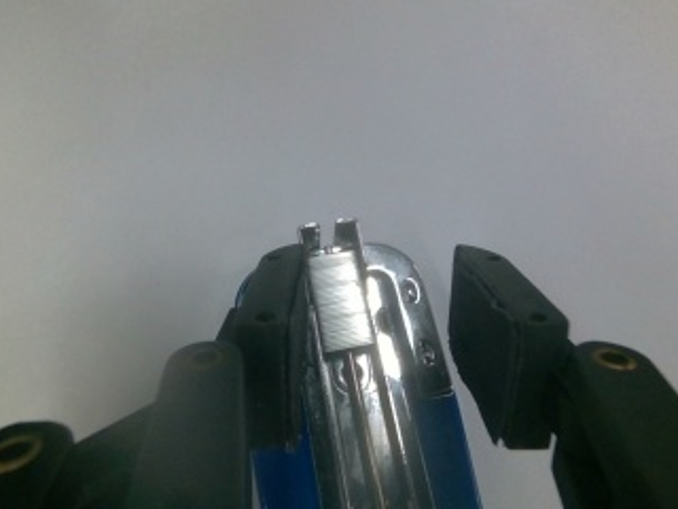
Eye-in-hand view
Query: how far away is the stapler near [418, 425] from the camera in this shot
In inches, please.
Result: That's 4.5 inches.
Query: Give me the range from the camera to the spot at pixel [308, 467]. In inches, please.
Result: Looks like 4.4 inches.
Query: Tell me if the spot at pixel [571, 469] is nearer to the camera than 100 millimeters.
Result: Yes
